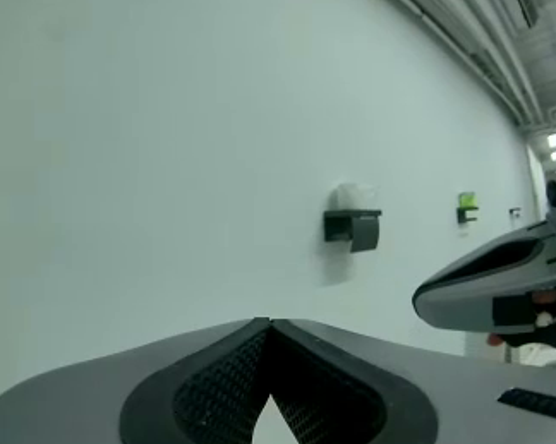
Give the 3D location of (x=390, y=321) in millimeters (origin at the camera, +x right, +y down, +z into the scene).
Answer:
(476, 428, 1046)

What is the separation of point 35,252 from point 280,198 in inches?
25.02

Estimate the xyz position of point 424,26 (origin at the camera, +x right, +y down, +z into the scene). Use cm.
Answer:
(119.1, -150.9, 157.3)

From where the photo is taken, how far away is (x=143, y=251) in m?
0.554

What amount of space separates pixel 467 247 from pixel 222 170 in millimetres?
1732

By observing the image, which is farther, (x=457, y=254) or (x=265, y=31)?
(x=457, y=254)

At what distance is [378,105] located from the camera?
1.072 metres

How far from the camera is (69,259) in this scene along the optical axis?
0.463 metres

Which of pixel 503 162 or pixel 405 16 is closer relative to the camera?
pixel 405 16

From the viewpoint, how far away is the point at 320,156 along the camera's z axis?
2.815 feet

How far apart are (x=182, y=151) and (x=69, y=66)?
36.1 cm

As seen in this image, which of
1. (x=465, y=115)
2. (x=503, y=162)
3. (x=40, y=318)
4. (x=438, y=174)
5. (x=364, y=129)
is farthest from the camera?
(x=503, y=162)

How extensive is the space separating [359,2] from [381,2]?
1.012ft

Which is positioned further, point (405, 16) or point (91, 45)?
point (405, 16)

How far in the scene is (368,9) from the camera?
44.79 inches

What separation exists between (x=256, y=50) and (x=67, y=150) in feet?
2.084

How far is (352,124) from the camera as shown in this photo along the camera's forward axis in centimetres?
96.3

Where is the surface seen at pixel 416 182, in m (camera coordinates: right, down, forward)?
(0.688, -0.185, 1.206)

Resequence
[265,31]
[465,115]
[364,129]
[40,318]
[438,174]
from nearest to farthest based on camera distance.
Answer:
[40,318]
[265,31]
[364,129]
[438,174]
[465,115]

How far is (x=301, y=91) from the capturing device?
2.718 ft

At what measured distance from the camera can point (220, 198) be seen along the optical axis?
2.175 ft

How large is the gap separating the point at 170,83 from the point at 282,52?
1.414ft

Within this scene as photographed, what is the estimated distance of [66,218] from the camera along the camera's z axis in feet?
1.509
